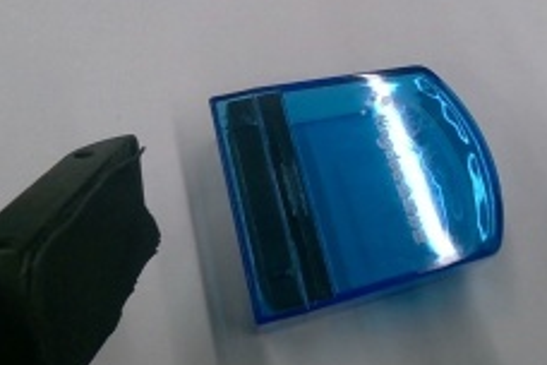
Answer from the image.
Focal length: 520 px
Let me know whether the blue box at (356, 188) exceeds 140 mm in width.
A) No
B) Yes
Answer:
A
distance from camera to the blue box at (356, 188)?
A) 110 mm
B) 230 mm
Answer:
A
